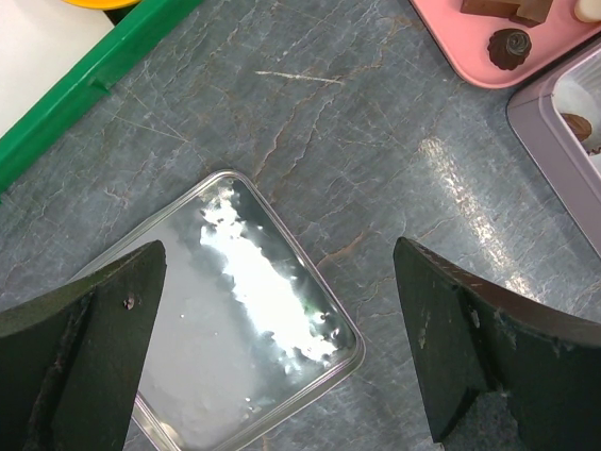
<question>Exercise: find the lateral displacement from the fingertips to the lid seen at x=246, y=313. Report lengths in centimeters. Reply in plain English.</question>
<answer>The left/right gap between the gripper fingers and the lid seen at x=246, y=313 measures 2.8 cm to the left.</answer>
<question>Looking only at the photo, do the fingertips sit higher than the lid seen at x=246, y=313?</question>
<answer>Yes.</answer>
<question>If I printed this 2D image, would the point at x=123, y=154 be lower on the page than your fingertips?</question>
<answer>No.</answer>
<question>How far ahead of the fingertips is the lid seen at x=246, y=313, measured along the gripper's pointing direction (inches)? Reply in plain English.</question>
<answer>Ignoring sideways offset, the lid seen at x=246, y=313 is ahead of the fingertips along the tool axis by 2.3 in.</answer>
